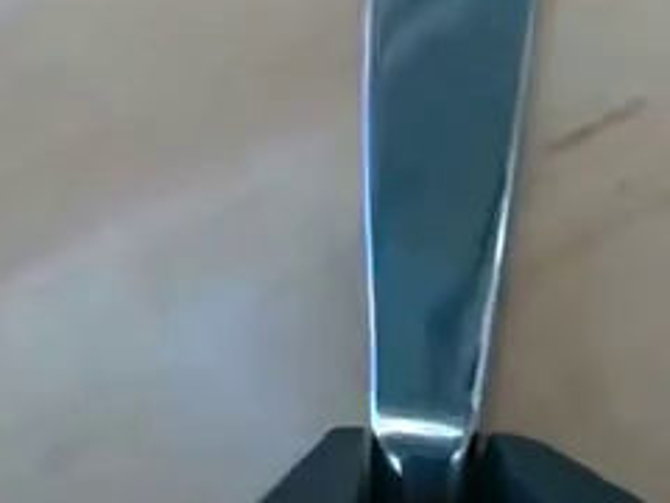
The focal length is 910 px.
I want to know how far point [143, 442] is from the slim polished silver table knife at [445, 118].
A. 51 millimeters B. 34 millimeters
A
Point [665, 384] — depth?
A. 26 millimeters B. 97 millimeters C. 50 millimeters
B
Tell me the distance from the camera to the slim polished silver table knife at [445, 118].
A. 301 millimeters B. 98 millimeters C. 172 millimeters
B
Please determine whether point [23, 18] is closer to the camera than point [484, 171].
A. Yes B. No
B
